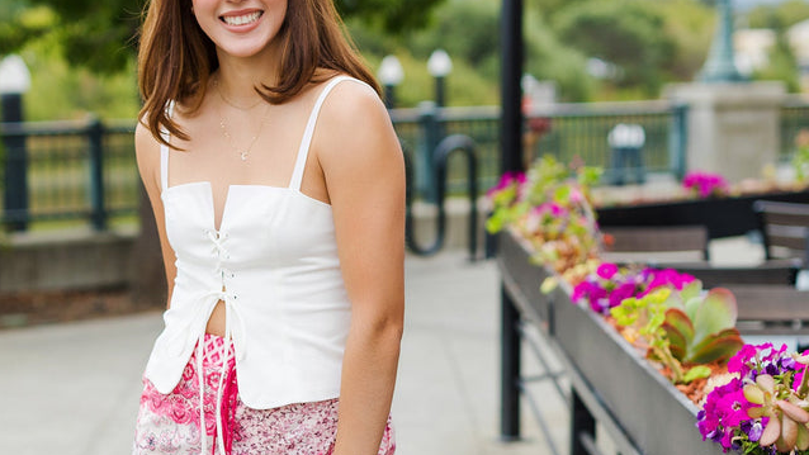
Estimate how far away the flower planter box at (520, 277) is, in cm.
508.2
